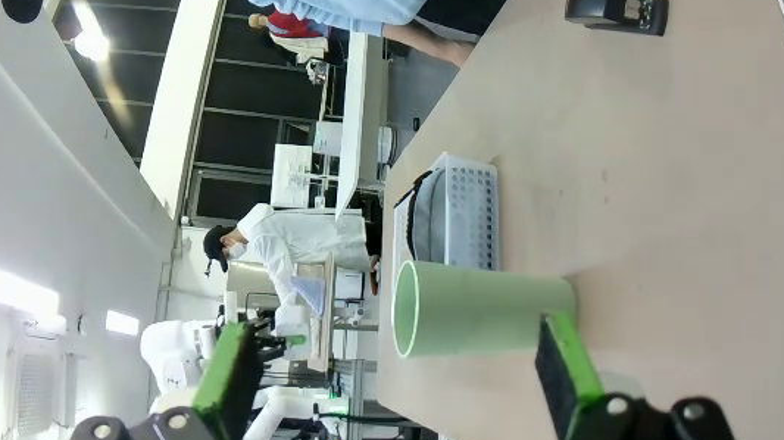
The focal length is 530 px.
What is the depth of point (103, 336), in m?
3.650
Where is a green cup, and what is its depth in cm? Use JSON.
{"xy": [449, 309], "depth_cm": 42.5}
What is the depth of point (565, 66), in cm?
52.5
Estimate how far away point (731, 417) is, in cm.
24.9
